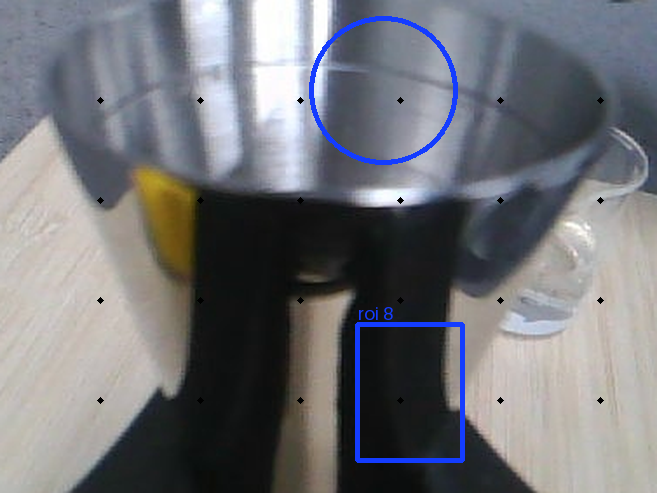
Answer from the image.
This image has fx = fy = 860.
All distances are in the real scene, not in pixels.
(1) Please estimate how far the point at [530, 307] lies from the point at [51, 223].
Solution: 162 millimeters.
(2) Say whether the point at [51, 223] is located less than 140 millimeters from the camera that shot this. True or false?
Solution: False.
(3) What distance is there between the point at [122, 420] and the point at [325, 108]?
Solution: 148 millimeters.
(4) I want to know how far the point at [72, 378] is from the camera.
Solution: 242 millimeters.
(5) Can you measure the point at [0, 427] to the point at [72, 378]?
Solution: 23 millimeters.
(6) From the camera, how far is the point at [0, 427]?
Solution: 227 millimeters.
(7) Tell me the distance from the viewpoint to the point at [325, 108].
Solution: 113 millimeters.
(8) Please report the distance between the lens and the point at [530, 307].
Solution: 285 millimeters.
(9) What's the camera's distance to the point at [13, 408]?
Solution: 232 millimeters.
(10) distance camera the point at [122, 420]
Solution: 235 millimeters.
